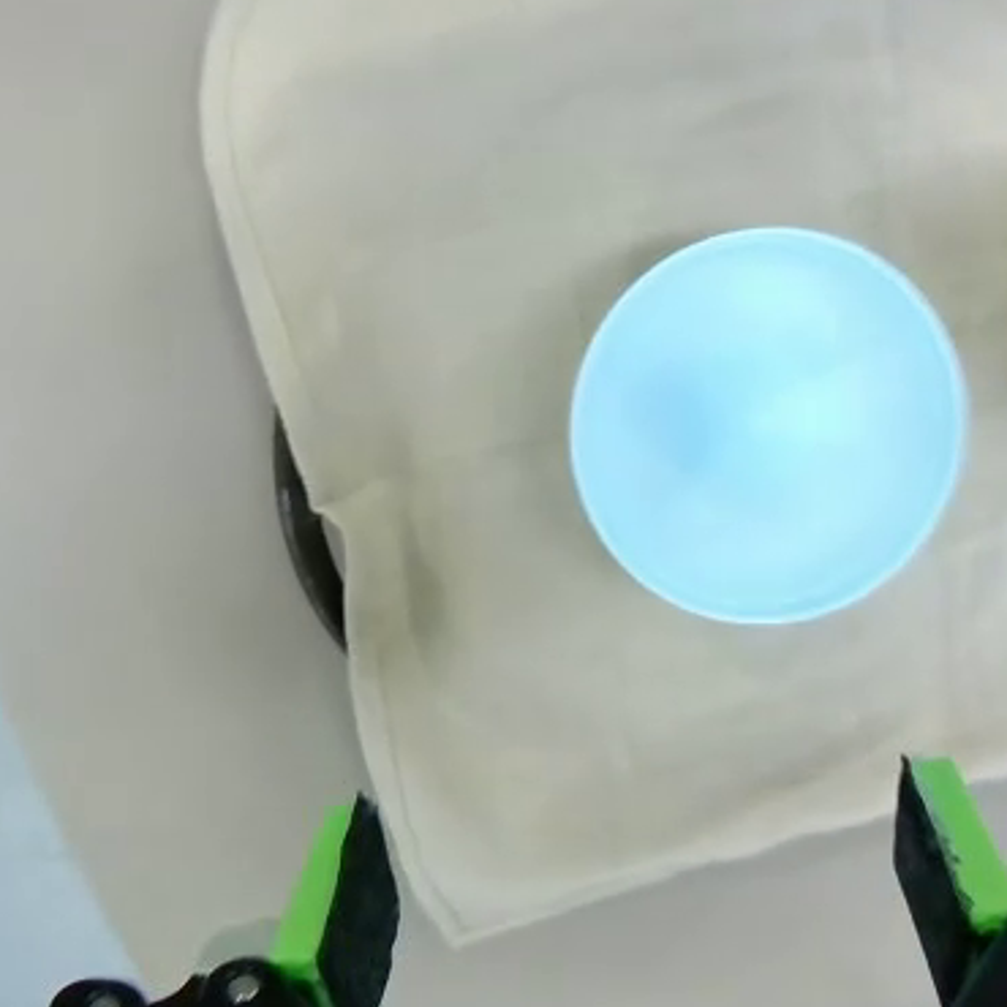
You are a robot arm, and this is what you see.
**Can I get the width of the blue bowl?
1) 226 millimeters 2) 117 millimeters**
2

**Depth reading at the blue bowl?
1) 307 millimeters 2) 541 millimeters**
1

